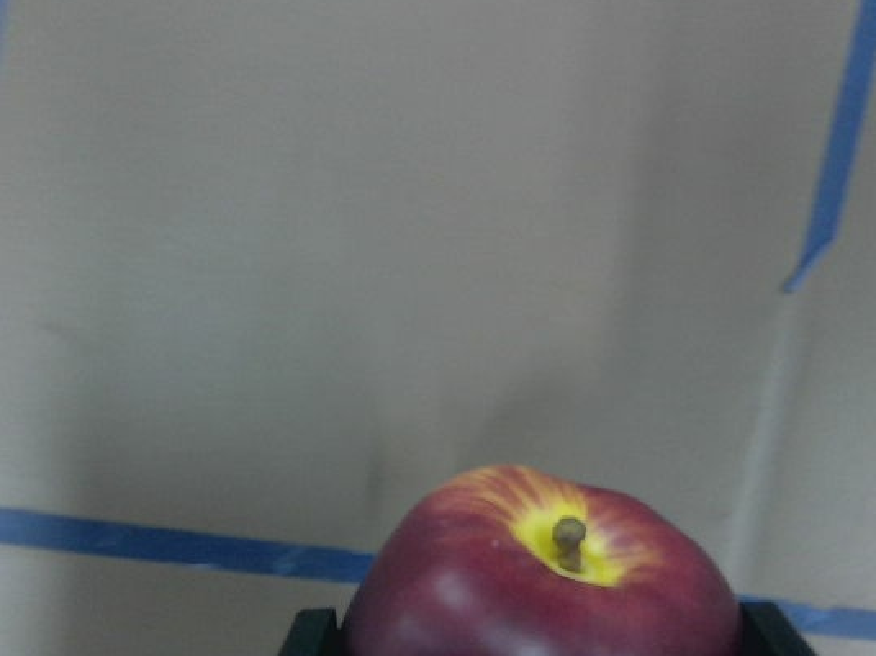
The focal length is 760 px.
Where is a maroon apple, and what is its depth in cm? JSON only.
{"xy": [532, 611], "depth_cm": 11.9}
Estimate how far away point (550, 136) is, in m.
0.21
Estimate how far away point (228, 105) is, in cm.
20.3
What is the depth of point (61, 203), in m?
0.20
